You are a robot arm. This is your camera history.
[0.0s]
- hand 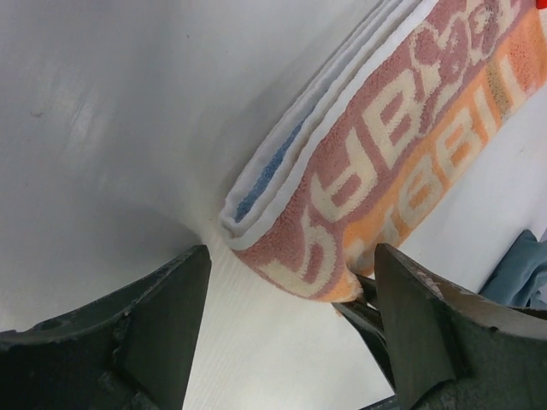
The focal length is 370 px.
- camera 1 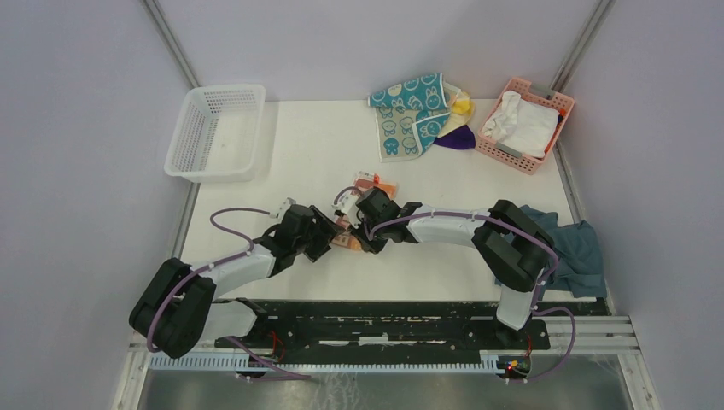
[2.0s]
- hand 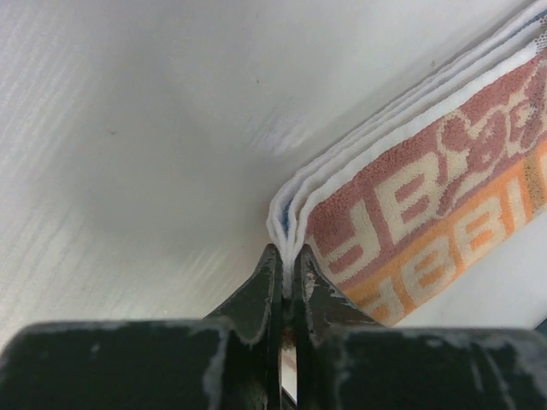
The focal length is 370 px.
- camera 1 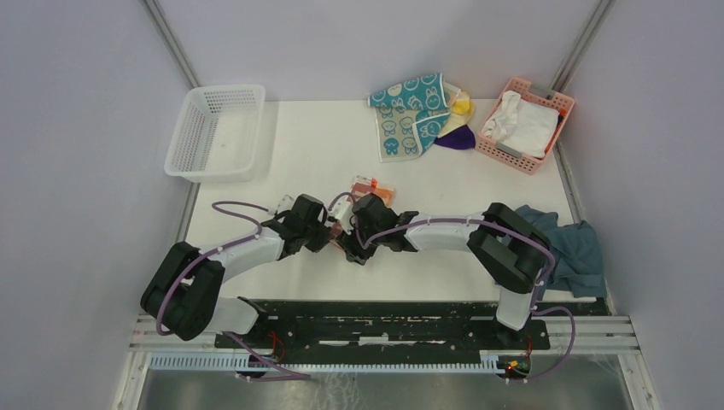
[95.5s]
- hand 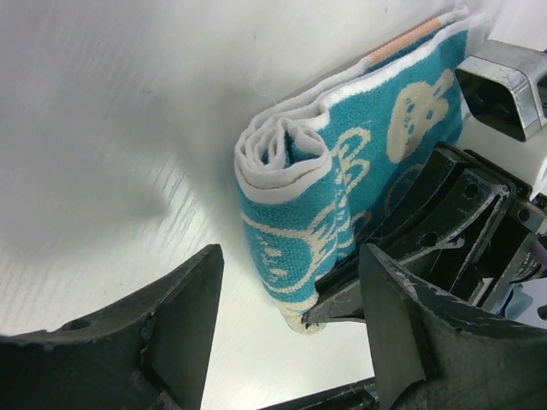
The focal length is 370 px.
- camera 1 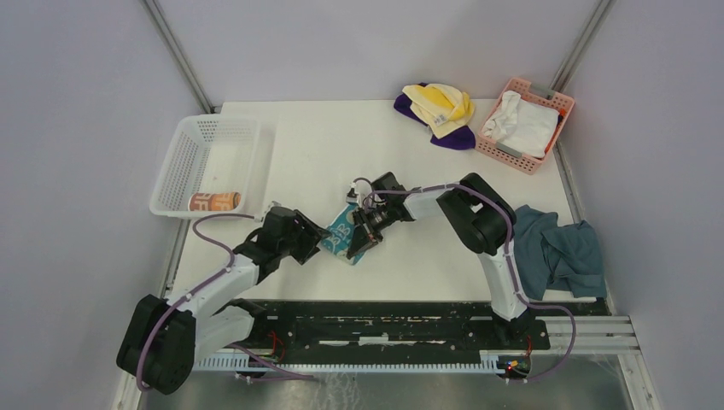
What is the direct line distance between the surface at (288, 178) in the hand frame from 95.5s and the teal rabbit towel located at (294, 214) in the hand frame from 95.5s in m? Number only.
0.018
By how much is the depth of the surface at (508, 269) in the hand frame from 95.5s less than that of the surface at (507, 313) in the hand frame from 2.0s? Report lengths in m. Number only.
0.188
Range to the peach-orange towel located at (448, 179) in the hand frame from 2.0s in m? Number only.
0.175
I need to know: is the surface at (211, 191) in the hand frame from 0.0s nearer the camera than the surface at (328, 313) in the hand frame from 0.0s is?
yes
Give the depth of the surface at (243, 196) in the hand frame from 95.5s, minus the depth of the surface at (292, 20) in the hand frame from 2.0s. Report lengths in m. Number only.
0.032
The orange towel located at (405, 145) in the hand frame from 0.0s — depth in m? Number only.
0.187
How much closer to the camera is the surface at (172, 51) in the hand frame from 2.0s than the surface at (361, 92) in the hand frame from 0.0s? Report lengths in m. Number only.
0.048
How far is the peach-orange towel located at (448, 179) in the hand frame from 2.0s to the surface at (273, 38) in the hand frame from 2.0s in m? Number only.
0.111
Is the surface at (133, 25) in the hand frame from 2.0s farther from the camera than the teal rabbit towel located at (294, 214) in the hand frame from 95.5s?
no
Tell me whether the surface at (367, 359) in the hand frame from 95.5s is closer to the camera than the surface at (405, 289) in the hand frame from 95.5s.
no
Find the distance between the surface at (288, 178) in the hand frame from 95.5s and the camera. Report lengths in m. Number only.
0.142
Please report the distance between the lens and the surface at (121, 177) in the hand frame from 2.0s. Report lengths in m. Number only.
0.117
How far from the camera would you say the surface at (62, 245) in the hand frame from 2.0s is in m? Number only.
0.119
